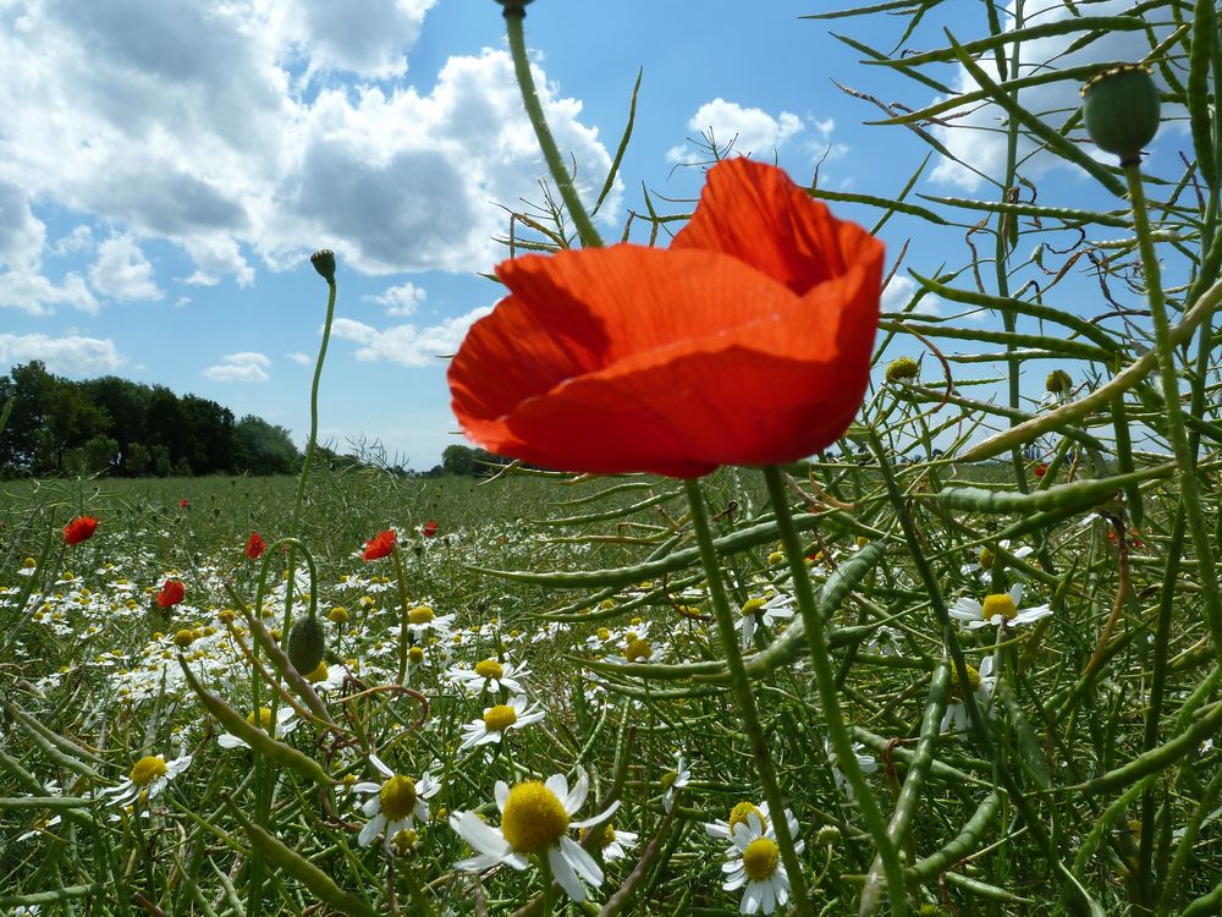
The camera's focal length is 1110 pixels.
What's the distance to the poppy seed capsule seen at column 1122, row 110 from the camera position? That's 16.5 cm.
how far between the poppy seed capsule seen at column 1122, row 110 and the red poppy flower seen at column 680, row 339 Somewhere around 7.4 cm.
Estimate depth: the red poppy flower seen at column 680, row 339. The camera is 15.9 cm from the red poppy flower seen at column 680, row 339.
